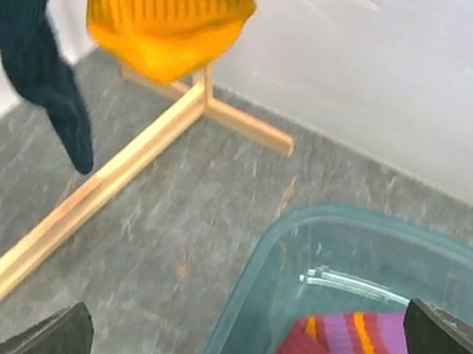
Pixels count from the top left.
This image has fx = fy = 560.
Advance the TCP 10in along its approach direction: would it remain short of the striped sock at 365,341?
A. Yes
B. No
B
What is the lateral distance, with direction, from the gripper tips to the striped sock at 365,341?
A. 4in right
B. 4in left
A
